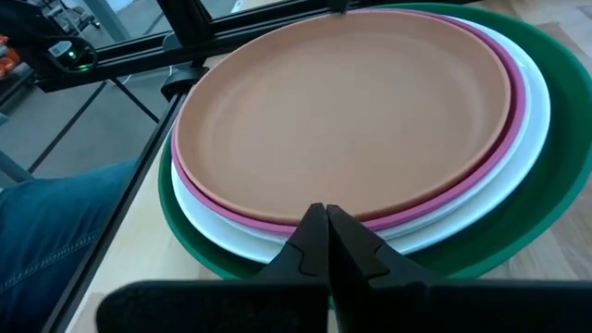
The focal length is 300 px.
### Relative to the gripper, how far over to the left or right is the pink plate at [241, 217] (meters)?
Left by 0.037 m.

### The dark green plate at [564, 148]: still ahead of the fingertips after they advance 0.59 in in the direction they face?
Yes.

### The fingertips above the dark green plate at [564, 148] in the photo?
No.

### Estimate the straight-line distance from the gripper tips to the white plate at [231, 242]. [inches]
About 2.1 in.

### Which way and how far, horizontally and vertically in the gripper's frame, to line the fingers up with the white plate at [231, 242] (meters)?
Left by 0.043 m, then down by 0.025 m.

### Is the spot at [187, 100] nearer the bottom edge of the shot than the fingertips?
No.

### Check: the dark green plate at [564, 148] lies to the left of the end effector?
No.

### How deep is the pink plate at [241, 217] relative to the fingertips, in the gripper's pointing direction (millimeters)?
About 22 mm.

